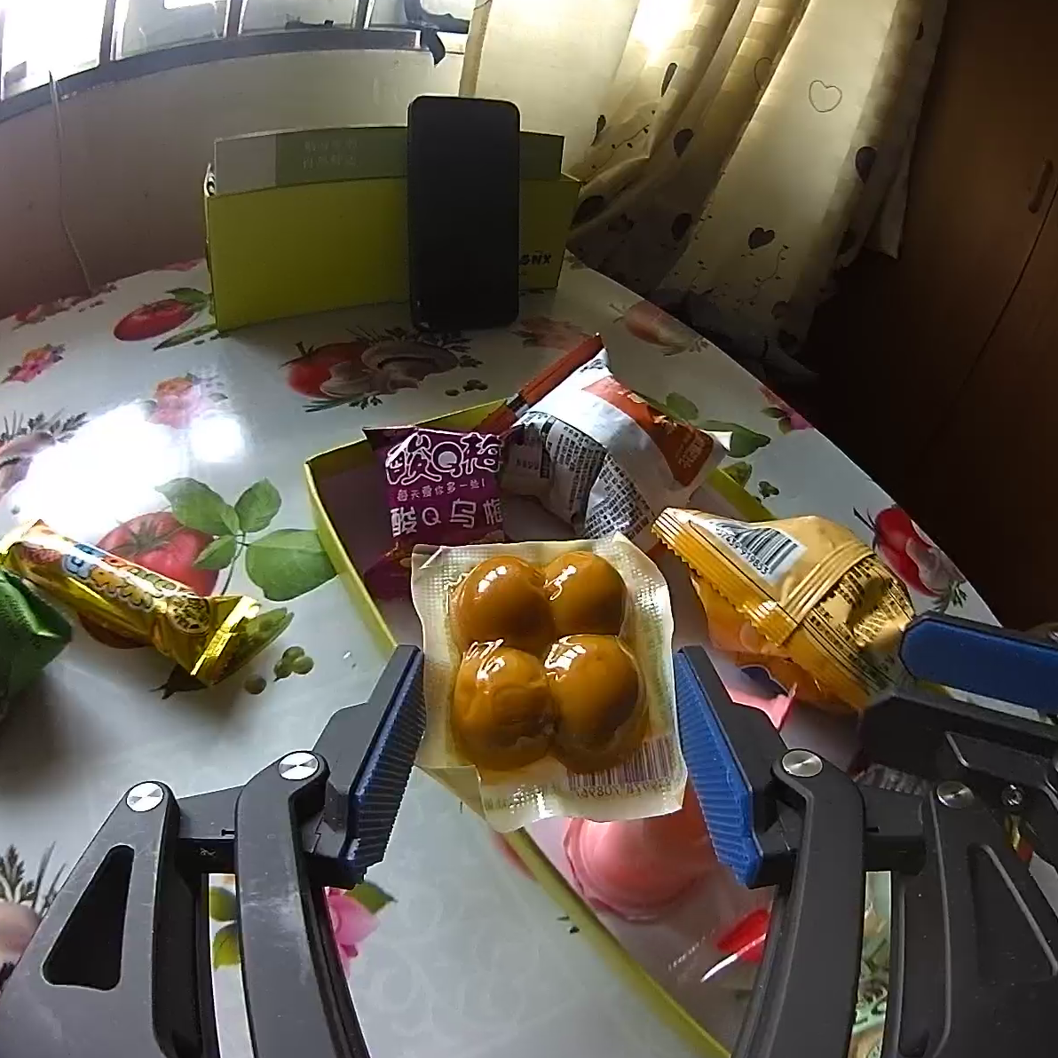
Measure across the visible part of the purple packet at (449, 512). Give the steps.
Physical size: about 3.8 cm
Endpoints: (389, 512), (501, 512)
Size in pixels = 501 - 389 = 112 px
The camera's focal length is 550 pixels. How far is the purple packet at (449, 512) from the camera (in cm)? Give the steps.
Distance = focal length * physical size / size in pixels = 550 * 3.8 / 112 = 18.7 cm
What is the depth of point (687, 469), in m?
0.197
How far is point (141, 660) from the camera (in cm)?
15.0
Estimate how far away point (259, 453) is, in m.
0.232
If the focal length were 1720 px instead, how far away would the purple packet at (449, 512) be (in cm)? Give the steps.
Distance = focal length * physical size / size in pixels = 1720 * 3.8 / 112 = 58.4 cm
